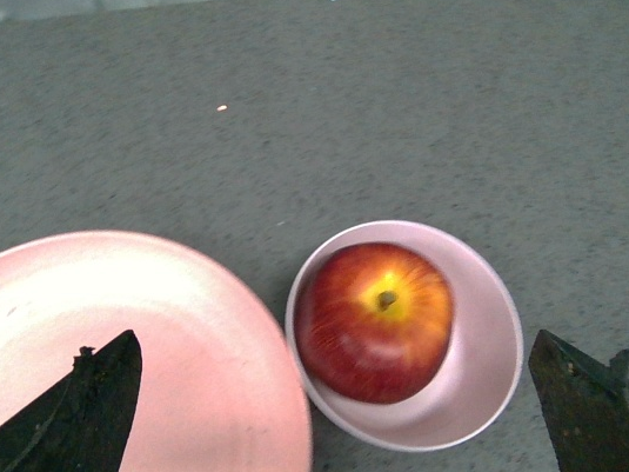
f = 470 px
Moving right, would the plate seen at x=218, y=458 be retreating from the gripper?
No.
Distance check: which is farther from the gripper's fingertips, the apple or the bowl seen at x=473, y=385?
The bowl.
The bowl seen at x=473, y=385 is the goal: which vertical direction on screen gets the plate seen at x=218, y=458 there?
Up.
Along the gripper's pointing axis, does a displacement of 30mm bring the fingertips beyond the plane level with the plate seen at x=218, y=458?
No.
